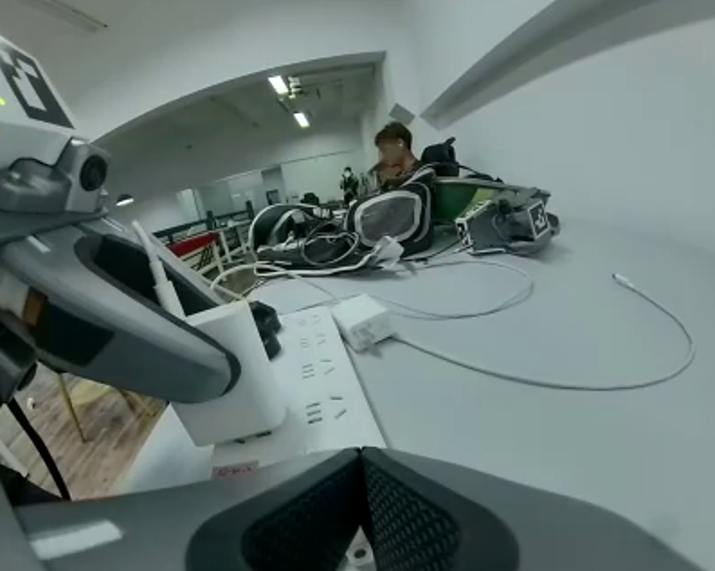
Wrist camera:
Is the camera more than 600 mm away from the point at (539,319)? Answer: No
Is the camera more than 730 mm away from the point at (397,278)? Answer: No
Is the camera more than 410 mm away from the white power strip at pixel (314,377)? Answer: No
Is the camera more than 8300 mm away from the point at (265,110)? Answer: No
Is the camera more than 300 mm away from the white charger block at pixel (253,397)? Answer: No
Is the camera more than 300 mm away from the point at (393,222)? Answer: Yes
